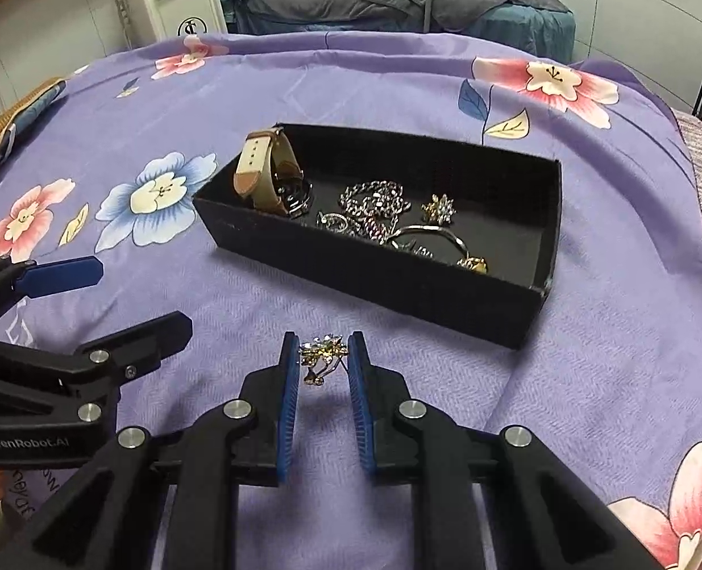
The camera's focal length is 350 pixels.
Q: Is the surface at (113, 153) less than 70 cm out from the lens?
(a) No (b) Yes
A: (b) Yes
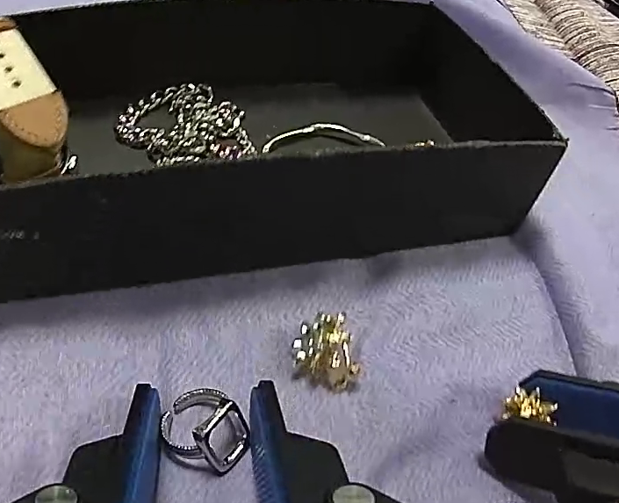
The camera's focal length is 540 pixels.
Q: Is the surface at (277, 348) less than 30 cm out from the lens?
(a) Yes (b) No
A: (a) Yes
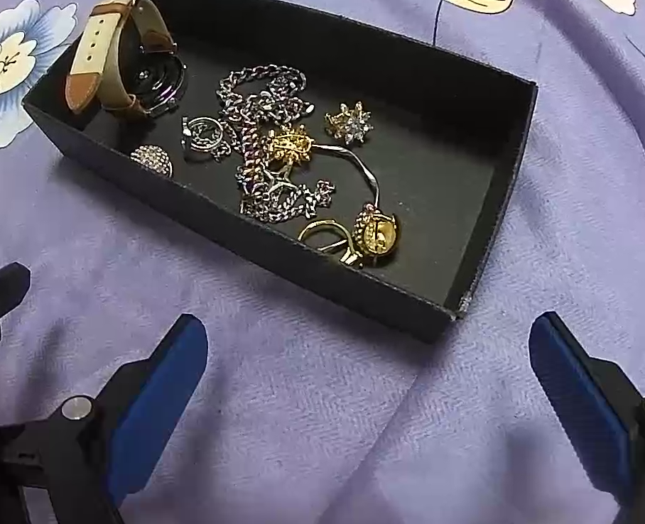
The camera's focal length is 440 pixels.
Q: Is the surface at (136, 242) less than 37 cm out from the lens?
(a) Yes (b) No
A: (a) Yes
